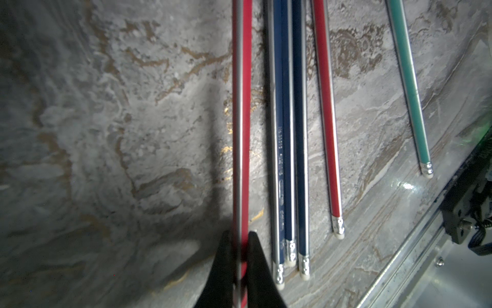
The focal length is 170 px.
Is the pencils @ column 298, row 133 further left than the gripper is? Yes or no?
No.

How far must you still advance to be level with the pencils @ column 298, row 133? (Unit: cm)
2.9

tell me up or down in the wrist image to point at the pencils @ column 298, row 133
up

